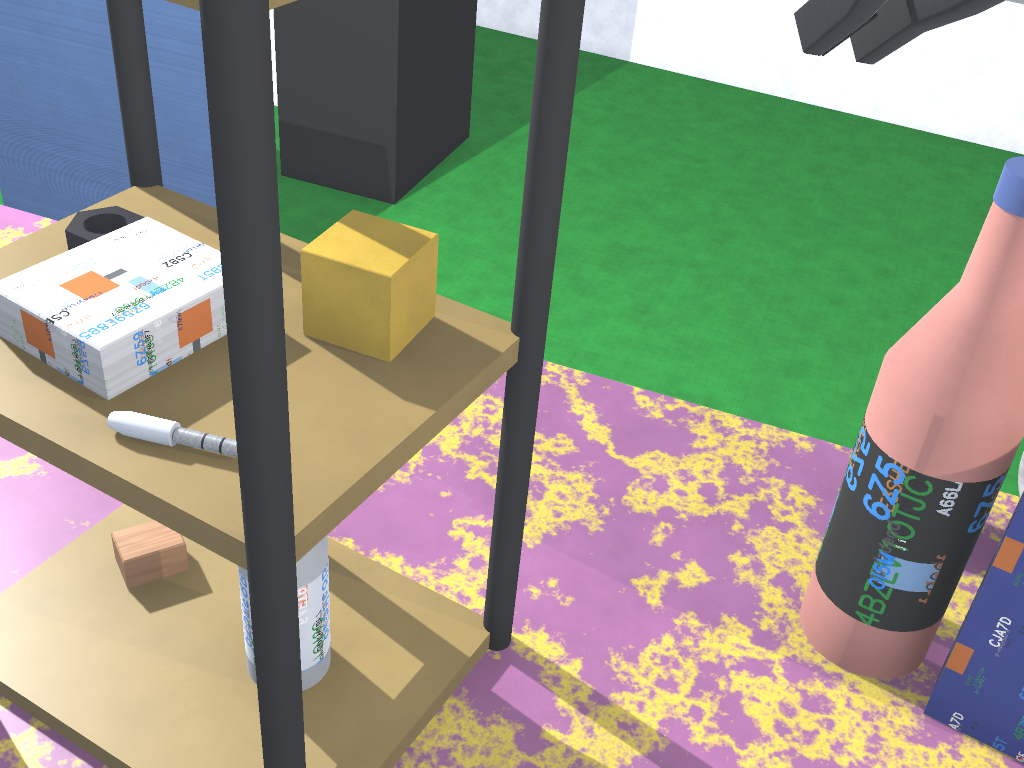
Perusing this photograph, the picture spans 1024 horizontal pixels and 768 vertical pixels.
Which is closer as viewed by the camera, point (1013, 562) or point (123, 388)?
point (123, 388)

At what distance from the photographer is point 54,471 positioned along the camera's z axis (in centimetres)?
73.1

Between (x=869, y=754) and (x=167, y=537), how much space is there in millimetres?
407

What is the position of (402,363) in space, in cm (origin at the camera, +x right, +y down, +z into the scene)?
(-4.8, -0.9, 49.0)

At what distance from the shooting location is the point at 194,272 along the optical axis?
48.9cm

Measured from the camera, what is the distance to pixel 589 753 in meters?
0.588

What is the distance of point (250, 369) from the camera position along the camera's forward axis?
33.3cm

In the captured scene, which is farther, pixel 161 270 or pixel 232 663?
pixel 232 663

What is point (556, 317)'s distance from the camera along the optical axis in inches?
97.24

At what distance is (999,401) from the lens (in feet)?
1.751

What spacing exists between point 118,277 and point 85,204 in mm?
2146

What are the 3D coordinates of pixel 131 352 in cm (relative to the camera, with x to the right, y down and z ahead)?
(-15.4, -1.3, 45.2)

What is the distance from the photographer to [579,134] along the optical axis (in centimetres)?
329.0

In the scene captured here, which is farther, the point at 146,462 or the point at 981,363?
the point at 981,363

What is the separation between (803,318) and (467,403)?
2.176 m

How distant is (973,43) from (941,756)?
3200mm

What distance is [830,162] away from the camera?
327.0 centimetres
